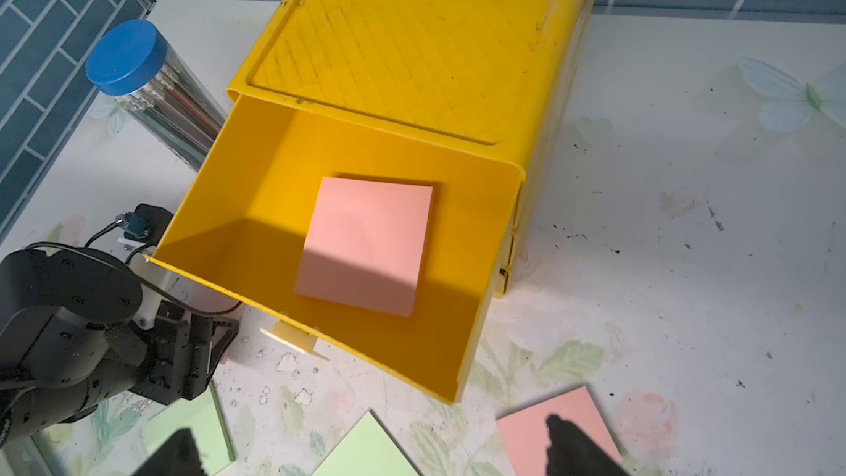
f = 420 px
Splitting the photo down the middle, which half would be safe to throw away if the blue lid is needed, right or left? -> Right
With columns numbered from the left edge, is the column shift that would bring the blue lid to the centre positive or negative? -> Positive
